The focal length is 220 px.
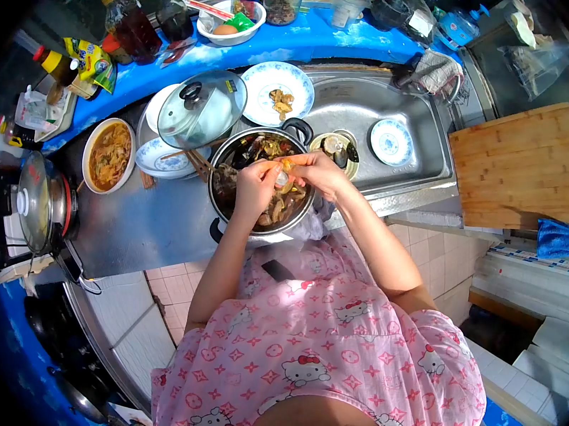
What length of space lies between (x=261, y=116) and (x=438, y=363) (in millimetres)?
578

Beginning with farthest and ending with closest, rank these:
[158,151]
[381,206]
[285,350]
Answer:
[381,206] → [158,151] → [285,350]

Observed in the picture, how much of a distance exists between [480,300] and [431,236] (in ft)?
3.246

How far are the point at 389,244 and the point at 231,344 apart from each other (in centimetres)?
28.1

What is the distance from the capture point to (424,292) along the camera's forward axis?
0.302 meters

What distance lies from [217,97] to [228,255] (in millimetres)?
336

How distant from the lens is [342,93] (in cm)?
67.5

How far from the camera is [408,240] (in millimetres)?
1491

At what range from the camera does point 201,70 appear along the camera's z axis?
1.391 feet

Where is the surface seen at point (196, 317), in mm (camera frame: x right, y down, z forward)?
(-160, 184, 334)

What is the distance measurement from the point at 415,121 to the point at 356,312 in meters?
0.810

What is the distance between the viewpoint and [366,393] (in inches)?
5.93

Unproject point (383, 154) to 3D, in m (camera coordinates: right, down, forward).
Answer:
(0.389, -0.235, 0.776)

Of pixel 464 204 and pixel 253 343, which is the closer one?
pixel 253 343

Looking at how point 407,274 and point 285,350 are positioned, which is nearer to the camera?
point 285,350

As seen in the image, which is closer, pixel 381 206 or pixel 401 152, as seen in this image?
pixel 381 206

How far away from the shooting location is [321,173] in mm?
331

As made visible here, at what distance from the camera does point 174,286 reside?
133.7cm

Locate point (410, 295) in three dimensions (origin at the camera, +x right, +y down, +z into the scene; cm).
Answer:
(21.0, 13.7, 29.9)

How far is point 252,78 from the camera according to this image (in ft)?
1.586

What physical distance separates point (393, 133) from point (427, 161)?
0.185m

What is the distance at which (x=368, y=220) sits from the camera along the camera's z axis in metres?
0.329

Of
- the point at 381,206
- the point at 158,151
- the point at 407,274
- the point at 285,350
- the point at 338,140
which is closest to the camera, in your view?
the point at 285,350
